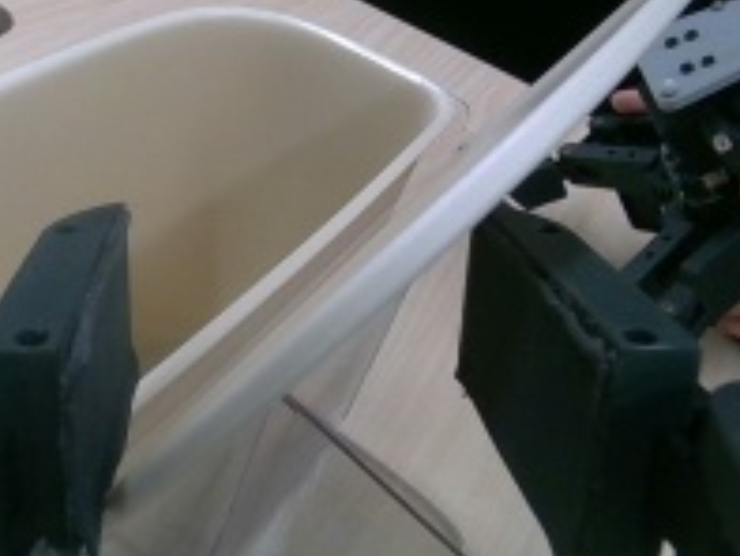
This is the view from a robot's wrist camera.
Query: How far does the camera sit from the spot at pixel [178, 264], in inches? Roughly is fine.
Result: 10 in from the camera.
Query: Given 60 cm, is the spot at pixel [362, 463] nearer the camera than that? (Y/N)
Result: Y.
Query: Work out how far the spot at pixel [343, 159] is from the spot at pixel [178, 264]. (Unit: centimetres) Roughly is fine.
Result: Approximately 6 cm.
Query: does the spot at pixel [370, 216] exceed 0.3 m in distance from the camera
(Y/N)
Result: N.
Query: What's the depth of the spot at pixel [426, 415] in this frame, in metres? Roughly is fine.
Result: Depth: 0.32 m.
